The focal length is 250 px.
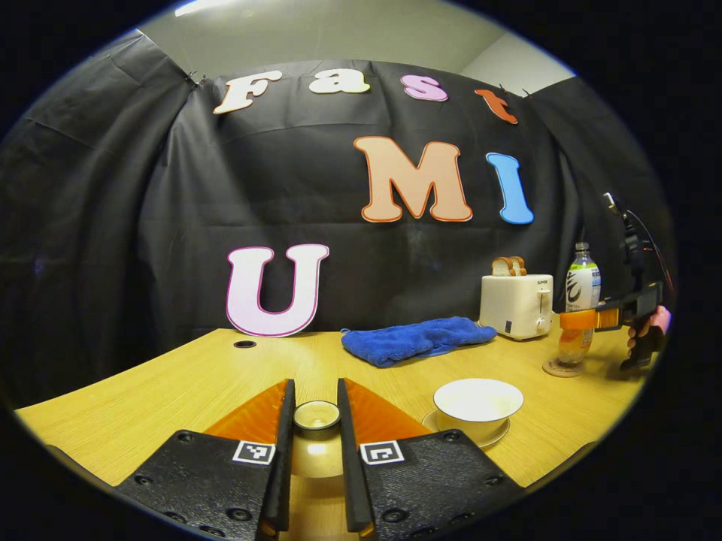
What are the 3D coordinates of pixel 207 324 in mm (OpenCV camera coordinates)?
(-454, 188, 600)

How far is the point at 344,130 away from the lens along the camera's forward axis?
0.670 m

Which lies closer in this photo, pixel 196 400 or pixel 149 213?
pixel 196 400

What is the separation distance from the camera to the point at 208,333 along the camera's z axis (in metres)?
0.599

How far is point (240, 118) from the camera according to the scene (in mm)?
625

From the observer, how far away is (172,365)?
30.4 centimetres

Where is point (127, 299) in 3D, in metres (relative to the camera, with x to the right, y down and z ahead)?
(-0.608, 0.084, 0.408)

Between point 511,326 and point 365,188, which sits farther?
point 365,188

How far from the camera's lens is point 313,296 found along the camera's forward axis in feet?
2.120

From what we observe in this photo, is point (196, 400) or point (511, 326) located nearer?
point (196, 400)

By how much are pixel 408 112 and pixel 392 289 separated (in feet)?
2.356

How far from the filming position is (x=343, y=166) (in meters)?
0.668

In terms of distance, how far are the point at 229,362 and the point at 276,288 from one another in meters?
0.316

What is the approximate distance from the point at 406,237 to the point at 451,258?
6.35 inches

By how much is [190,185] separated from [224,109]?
40.4 cm

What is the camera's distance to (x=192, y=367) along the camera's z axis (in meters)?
0.316

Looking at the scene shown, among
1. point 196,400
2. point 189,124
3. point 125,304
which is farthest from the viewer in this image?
point 189,124

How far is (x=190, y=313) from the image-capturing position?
581mm

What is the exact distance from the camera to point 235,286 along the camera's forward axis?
60.7 cm

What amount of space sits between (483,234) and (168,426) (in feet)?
2.899

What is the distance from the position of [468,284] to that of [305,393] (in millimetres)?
608

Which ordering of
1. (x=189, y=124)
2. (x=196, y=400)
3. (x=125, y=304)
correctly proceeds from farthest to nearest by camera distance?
1. (x=189, y=124)
2. (x=125, y=304)
3. (x=196, y=400)

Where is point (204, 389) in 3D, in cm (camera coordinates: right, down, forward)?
(-21.5, 19.6, 25.0)
